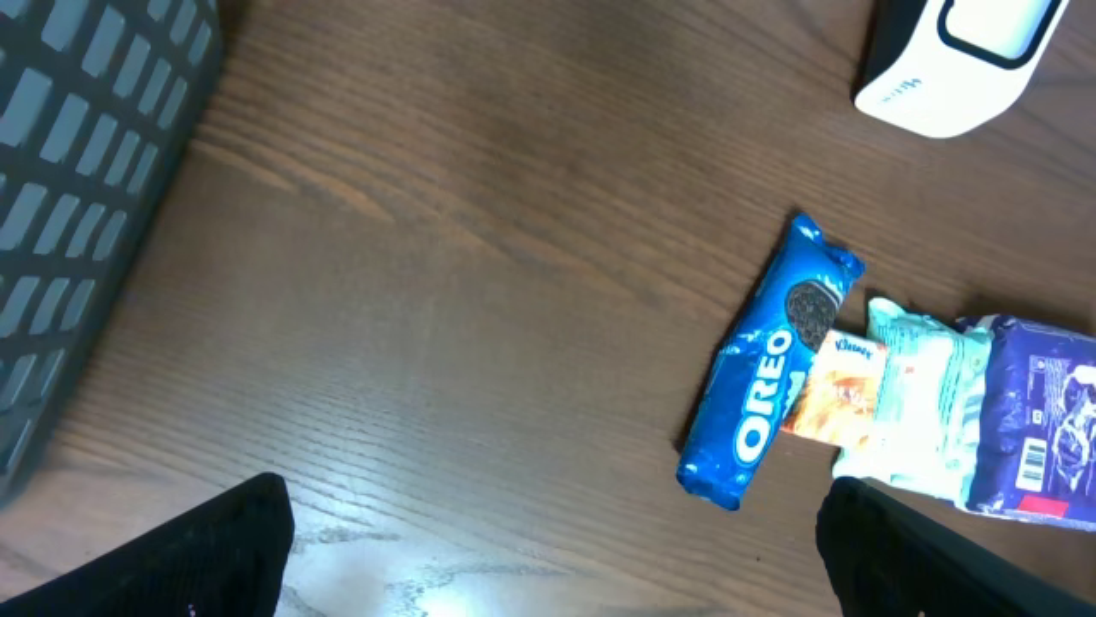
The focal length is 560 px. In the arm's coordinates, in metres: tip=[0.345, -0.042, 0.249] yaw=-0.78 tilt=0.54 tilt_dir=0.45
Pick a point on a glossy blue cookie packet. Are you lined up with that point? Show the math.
Glossy blue cookie packet: at (762, 362)
Spot straight below the gripper: (468, 383)
Gap right in the image ≈ 0.181 m
Gap up in the image ≈ 0.015 m
Image right, in the arm's axes = (cos(yaw), sin(yaw)) = (cos(-0.78), sin(-0.78)) = (0.711, -0.703)
Image up, in the arm's axes = (-sin(yaw), cos(yaw)) = (0.703, 0.711)
Move = gap right × image right + gap up × image up = 0.181 × (0.711, -0.703) + 0.015 × (0.703, 0.711) = (0.139, -0.117) m
New position = tip + move = (0.345, -0.042) + (0.139, -0.117) = (0.484, -0.159) m
Length of the move = √(0.139² + (-0.117)²) = 0.182 m
Lined up (within 0.02 m)? 0.182 ≥ 0.02, so no
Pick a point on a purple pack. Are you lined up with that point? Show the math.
Purple pack: at (1033, 487)
Spot straight below the gripper: (468, 383)
Gap right in the image ≈ 0.350 m
Gap up in the image ≈ -0.063 m
Image right, in the arm's axes = (cos(yaw), sin(yaw)) = (cos(-0.78), sin(-0.78)) = (0.711, -0.703)
Image up, in the arm's axes = (-sin(yaw), cos(yaw)) = (0.703, 0.711)
Move = gap right × image right + gap up × image up = 0.350 × (0.711, -0.703) + (-0.063) × (0.703, 0.711) = (0.205, -0.291) m
New position = tip + move = (0.345, -0.042) + (0.205, -0.291) = (0.550, -0.333) m
Length of the move = √(0.205² + (-0.291)²) = 0.356 m
Lined up (within 0.02 m)? 0.356 ≥ 0.02, so no
